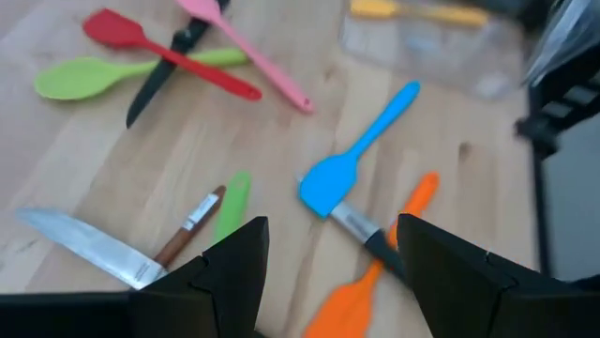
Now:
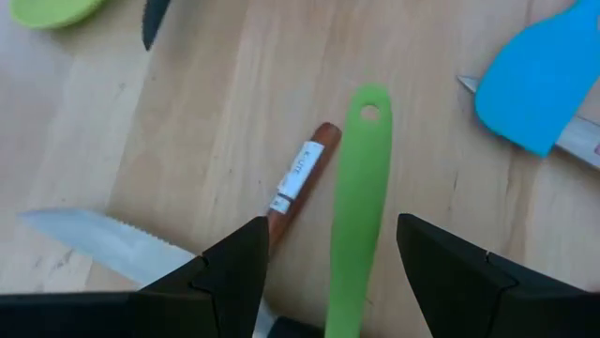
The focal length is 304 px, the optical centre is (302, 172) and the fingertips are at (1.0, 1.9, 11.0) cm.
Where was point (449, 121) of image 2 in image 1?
[286, 195]
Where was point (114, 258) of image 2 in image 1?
[77, 244]
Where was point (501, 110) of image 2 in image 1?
[309, 193]
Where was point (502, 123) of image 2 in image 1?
[311, 199]
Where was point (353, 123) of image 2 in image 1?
[233, 188]
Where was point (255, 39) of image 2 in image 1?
[193, 133]
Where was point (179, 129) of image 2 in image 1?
[133, 175]
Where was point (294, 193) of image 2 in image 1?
[197, 220]
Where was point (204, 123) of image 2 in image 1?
[150, 174]
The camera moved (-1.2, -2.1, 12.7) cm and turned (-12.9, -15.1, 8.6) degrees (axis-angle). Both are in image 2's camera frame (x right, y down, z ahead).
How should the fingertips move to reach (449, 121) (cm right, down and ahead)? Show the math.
Same point in image 1: (286, 195)
Lens distortion: small
Corrected for the turn = (286, 195) rotated by (12.9, 15.1, -8.6) degrees = (366, 122)
Shift in x = 366 - 449 = -83 px
Pixels from centre = 366 - 302 = 64 px
Depth = (focal length · move right - pixels from centre · move ahead) / shift = (304 · (-1.2) - 64 · 12.7) / (-83) = (-364.8 - 812.8) / (-83) = -1177.6 / (-83) = 14.2 cm
Right of the camera = (x - centre x) · depth / focal length = (449 - 302) · 14.2 / 304 = 6.9 cm
Down from the camera = (y - centre y) · depth / focal length = (121 - 172) · 14.2 / 304 = -2.4 cm
From the fingertips = (right, down, depth) - fingertips = (6.9, -2.4, 14.2) - (1.0, 1.9, 11.0) = (5.9, -4.3, 3.2) cm
Would the fingertips close on that exact spot? no
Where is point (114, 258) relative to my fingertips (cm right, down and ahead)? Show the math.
Same point in image 1: (77, 244)
Lens distortion: small
Corrected for the turn = (77, 244) rotated by (12.9, 15.1, -8.6) degrees = (194, 191)
Shift in x = 194 - 114 = 80 px
Pixels from centre = 194 - 302 = -108 px
Depth = (focal length · move right - pixels from centre · move ahead) / shift = (304 · (-1.2) - (-108) · 12.7) / 80 = (-364.8 - (-1371.6)) / 80 = 1006.8 / 80 = 12.6 cm
Right of the camera = (x - centre x) · depth / focal length = (114 - 302) · 12.6 / 304 = -7.8 cm
Down from the camera = (y - centre y) · depth / focal length = (258 - 172) · 12.6 / 304 = 3.6 cm
From the fingertips = (right, down, depth) - fingertips = (-7.8, 3.6, 12.6) - (1.0, 1.9, 11.0) = (-8.8, 1.7, 1.6) cm
Would the fingertips close on that exact spot? no
